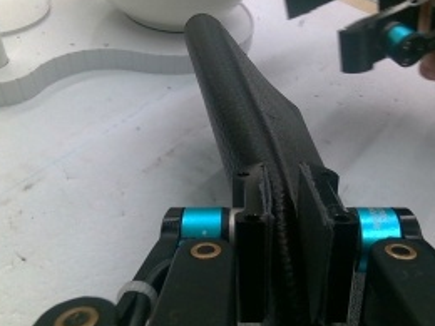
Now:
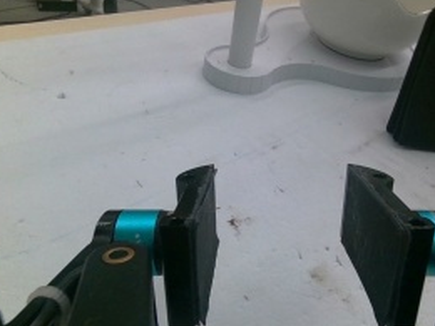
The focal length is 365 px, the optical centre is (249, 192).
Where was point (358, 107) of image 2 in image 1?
[169, 99]
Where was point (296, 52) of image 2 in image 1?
[87, 33]
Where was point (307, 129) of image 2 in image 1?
[86, 146]
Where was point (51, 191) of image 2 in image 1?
out of view
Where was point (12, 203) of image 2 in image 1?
out of view
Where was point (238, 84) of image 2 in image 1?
out of view
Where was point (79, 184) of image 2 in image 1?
out of view
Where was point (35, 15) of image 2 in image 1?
out of view
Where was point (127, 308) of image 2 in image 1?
on the gripper
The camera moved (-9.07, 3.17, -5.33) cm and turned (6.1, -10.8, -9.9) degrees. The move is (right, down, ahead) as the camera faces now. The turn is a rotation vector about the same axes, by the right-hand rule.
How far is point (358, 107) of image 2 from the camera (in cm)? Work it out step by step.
Match in image 1: (169, 99)
Lens distortion: small
Without the rotation = (169, 99) rotated by (-6.1, 10.8, 9.9) degrees = (253, 135)
Shift in x = 253 - 358 = -105 px
Pixels from centre = 253 - 249 = 4 px
Depth = (focal length * move right - pixels from centre * move ahead) / shift = (365 * (-9.07) - 4 * (-5.33)) / (-105) = (-3310.55 - (-21.32)) / (-105) = -3289.23 / (-105) = 31.3 cm
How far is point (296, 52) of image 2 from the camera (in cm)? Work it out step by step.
Match in image 1: (87, 33)
Lens distortion: small
Without the rotation = (87, 33) rotated by (-6.1, 10.8, 9.9) degrees = (191, 67)
Shift in x = 191 - 296 = -105 px
Pixels from centre = 191 - 249 = -58 px
Depth = (focal length * move right - pixels from centre * move ahead) / shift = (365 * (-9.07) - (-58) * (-5.33)) / (-105) = (-3310.55 - 309.14) / (-105) = -3619.69 / (-105) = 34.5 cm
